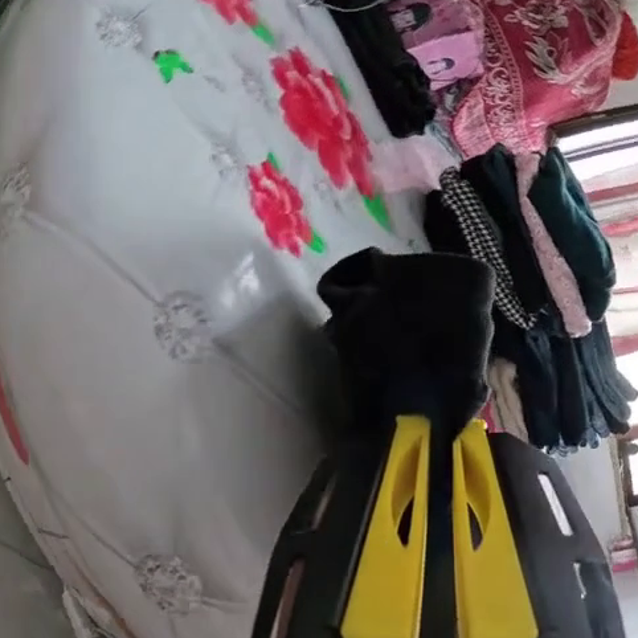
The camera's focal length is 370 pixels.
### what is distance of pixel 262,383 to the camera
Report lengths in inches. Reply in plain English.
Looking through the camera, pixel 262,383 is about 8.4 inches away.

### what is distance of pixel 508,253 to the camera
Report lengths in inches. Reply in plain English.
Looking through the camera, pixel 508,253 is about 22.6 inches away.

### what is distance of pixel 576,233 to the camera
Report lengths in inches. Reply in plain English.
Looking through the camera, pixel 576,233 is about 19.2 inches away.

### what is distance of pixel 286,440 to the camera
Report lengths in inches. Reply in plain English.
Looking through the camera, pixel 286,440 is about 8.4 inches away.

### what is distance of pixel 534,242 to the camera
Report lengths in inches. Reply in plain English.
Looking through the camera, pixel 534,242 is about 20.5 inches away.

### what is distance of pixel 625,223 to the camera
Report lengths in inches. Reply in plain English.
Looking through the camera, pixel 625,223 is about 57.4 inches away.

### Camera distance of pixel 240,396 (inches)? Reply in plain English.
In this image, the depth of pixel 240,396 is roughly 7.8 inches.

